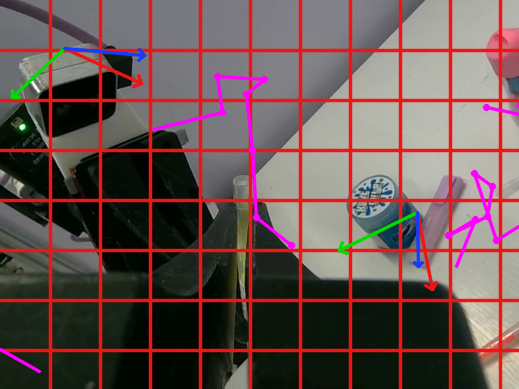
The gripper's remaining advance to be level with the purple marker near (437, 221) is 5 in.
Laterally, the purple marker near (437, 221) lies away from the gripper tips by 8 in right.
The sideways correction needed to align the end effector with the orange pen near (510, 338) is 8 in right.
